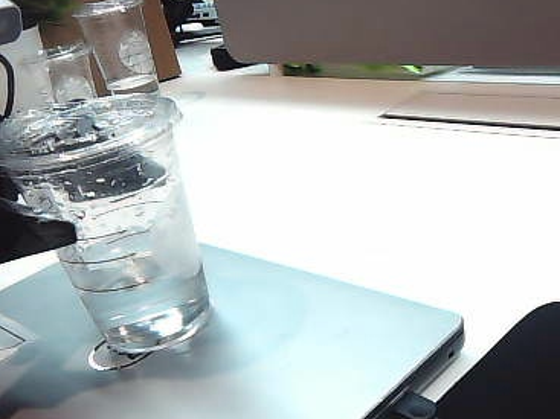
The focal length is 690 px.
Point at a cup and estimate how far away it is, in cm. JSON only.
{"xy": [90, 163], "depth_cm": 31.4}
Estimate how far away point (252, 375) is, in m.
0.35
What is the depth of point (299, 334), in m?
0.38
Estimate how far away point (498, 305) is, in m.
0.41
